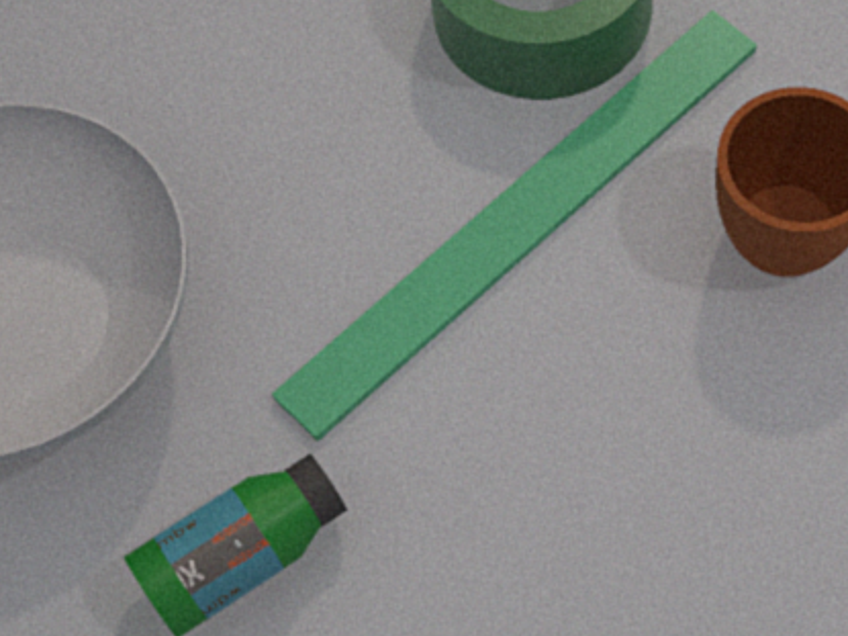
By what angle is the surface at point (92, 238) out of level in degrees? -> 30
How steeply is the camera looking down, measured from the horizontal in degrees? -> 63
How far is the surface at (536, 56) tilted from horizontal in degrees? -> 90
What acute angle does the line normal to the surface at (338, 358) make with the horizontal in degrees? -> 90
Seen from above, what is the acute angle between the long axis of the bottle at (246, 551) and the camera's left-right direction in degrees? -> 33
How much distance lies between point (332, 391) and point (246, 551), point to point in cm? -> 9.5
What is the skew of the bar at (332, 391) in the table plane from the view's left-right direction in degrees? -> 43
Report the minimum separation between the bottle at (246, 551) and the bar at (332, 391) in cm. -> 1.8
